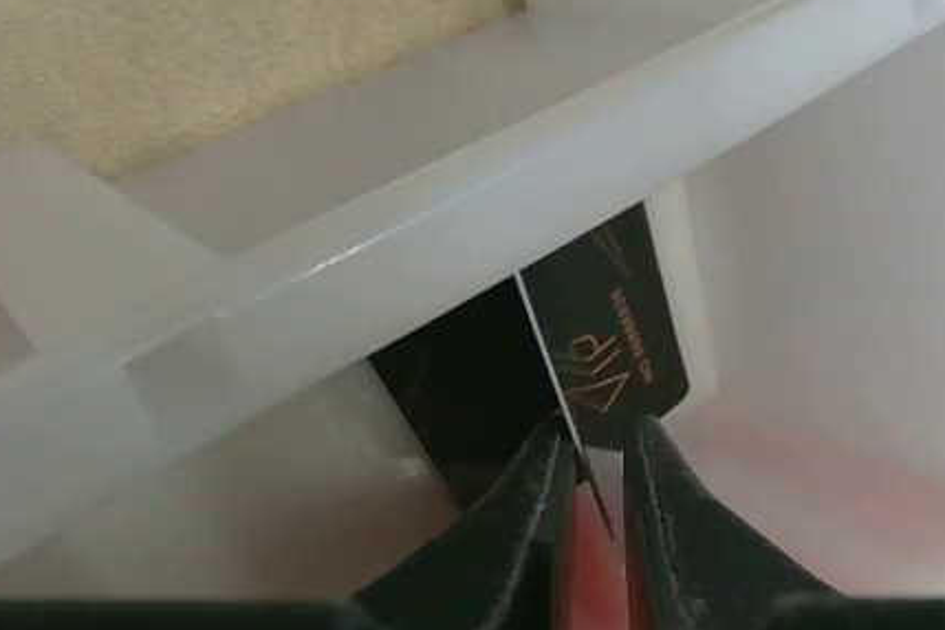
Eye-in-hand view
Input: fingers to the white bin at 80,417 how far
a) 9.4cm
b) 18.8cm
c) 6.7cm
d) 13.3cm
Output: a)
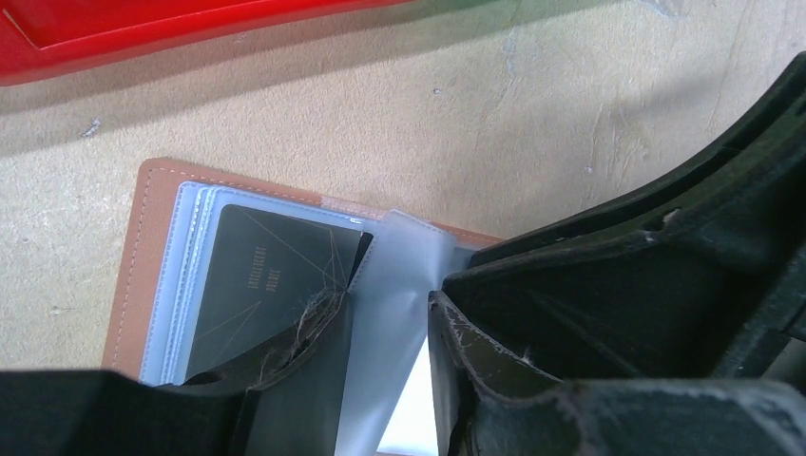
Input: fingers to the black card at 283,260 how far
a) 7.9cm
b) 4.0cm
c) 15.6cm
Output: b)
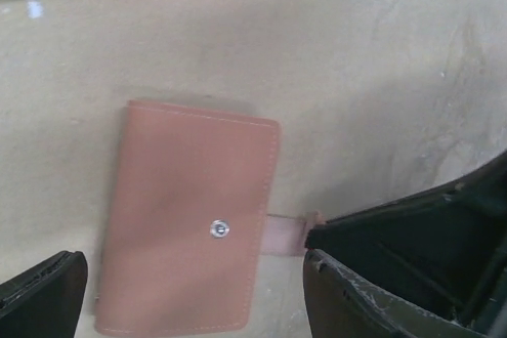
Input: fingers to the tan card holder at 198,154 how far
a) 3.2cm
b) 6.7cm
c) 13.7cm
d) 1.6cm
Output: b)
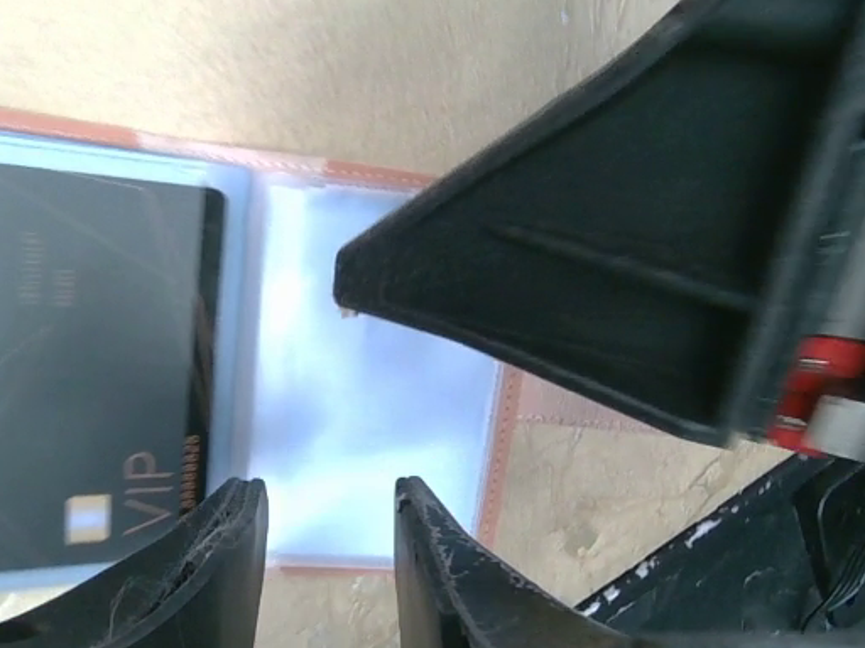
Input: fingers to the black card at 83,250 how far
a) 3.7cm
b) 7.4cm
Output: b)
